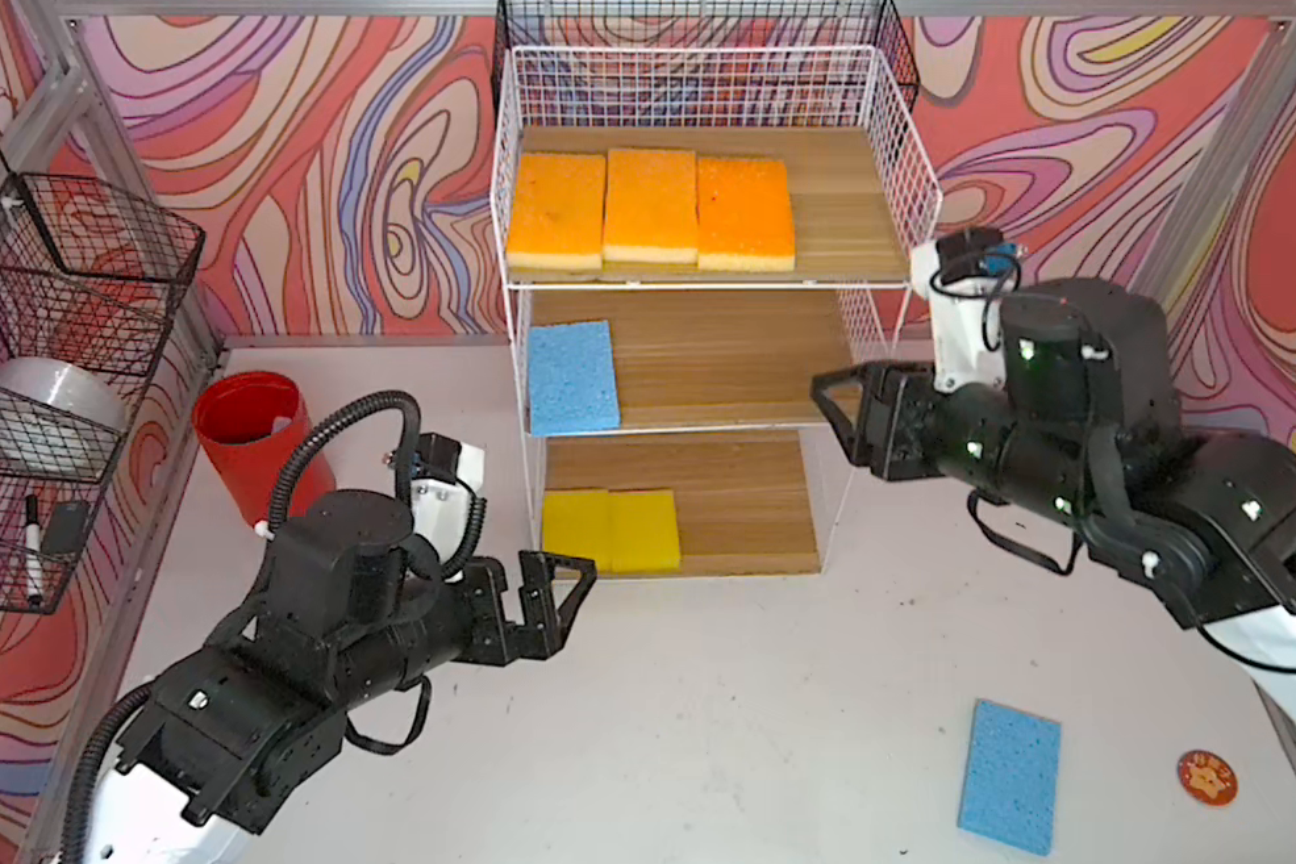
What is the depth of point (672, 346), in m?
0.881
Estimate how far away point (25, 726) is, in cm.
89.0
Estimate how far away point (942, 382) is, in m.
0.557
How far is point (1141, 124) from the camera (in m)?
1.070
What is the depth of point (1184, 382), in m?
1.181
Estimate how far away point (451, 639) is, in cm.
58.6
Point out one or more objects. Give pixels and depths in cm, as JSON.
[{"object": "orange flat sponge", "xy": [555, 218], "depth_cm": 70.7}]
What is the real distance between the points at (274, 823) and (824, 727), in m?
0.559
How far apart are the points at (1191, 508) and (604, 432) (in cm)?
47.6
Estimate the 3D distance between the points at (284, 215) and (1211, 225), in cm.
108.3
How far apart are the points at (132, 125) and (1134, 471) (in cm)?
101.6
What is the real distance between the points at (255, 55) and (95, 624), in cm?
61.1
